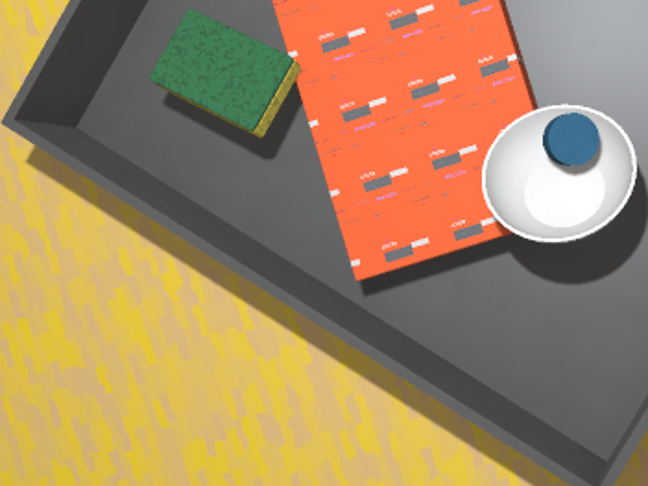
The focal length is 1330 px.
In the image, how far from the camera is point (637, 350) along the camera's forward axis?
45.45 inches

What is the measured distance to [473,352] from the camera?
1194 millimetres

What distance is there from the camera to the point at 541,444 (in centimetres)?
109.4

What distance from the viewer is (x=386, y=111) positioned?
1.156 metres

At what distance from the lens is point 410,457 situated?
3.988ft

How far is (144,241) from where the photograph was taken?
1279 millimetres

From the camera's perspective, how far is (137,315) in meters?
1.283
